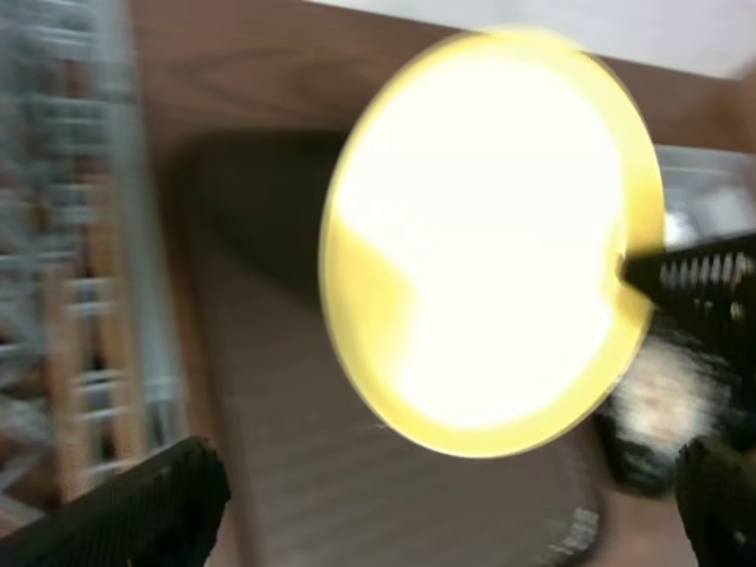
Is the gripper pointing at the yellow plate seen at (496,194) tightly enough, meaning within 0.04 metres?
Yes.
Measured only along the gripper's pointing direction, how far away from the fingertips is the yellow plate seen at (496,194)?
Roughly 6 inches.
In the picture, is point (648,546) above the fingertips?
No.
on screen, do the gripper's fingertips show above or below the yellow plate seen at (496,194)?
Below.
